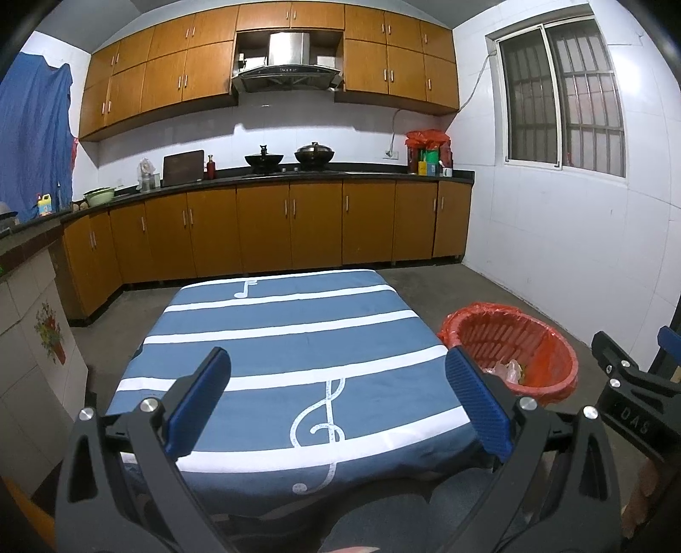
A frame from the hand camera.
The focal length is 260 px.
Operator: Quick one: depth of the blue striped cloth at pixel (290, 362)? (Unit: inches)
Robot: about 14.9 inches
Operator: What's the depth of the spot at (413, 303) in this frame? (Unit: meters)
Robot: about 1.593 meters
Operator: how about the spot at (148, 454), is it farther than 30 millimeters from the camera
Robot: yes
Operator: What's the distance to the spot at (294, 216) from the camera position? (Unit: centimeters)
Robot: about 180.9 centimeters
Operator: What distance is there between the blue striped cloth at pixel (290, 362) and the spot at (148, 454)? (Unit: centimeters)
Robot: about 34.7 centimeters
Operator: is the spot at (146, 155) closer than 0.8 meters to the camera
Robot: no
